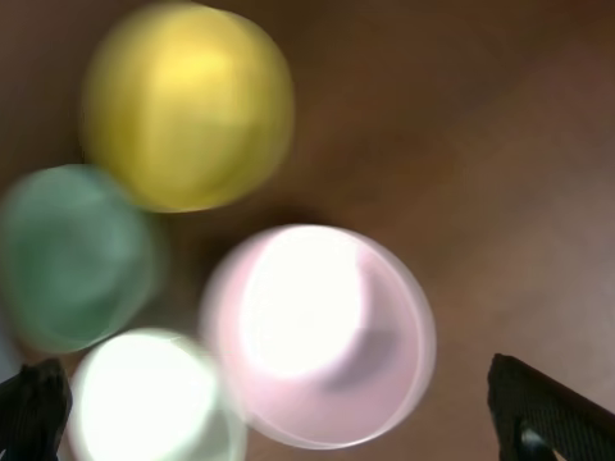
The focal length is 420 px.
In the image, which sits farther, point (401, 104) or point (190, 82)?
point (190, 82)

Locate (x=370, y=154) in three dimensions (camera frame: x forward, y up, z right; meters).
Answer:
(0.257, 0.046, 0.038)

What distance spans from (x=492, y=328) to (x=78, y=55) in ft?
1.128

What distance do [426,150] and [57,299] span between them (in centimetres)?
29.6

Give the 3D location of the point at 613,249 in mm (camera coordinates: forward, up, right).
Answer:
(230, -10, 158)

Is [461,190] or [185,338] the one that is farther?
[185,338]

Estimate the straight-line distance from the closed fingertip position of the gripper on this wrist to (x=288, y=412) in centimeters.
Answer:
19.8

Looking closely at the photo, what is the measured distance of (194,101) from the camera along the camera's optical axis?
279mm

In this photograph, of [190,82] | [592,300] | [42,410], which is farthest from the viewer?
[190,82]

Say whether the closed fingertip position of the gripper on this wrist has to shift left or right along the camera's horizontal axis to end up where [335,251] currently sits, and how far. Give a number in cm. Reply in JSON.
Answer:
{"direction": "right", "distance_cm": 2.6}

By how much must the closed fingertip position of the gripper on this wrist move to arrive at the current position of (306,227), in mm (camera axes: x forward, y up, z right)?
(169, 37, 8)

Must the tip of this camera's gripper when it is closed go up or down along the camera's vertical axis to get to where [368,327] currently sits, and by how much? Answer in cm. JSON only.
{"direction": "down", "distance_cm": 2.5}

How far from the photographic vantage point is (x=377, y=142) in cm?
25.6

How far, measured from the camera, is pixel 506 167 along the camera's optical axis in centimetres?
24.0

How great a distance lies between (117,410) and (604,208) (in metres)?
0.325

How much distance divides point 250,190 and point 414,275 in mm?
116

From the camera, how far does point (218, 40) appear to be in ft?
0.891

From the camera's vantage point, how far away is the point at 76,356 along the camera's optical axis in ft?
1.024

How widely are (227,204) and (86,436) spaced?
0.182m

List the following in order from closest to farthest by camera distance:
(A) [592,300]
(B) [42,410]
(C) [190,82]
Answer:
1. (B) [42,410]
2. (A) [592,300]
3. (C) [190,82]

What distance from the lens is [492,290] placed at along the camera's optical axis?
0.244 m

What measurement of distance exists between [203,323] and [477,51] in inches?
9.46

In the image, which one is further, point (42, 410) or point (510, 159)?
point (510, 159)

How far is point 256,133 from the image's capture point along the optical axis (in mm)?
272

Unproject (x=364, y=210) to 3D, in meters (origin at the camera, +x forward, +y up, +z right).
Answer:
(0.258, 0.012, 0.034)

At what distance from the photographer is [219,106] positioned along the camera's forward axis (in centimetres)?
27.6

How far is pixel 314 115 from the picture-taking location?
0.264 m
